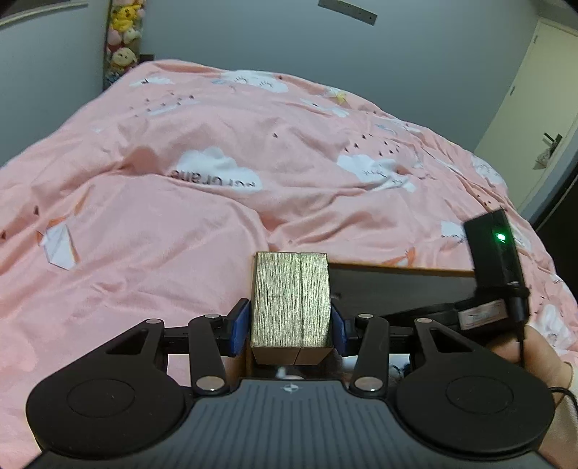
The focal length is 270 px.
Width of the gold ribbed box @ 291,303 please.
Approx. 3.8cm.

Camera distance of the pink cloud-print duvet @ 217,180?
Approx. 40.5cm.

If I drew a straight line from the orange-rimmed storage box @ 397,269 to the gold ribbed box @ 291,303, how long would it be?
Approx. 15.1cm.

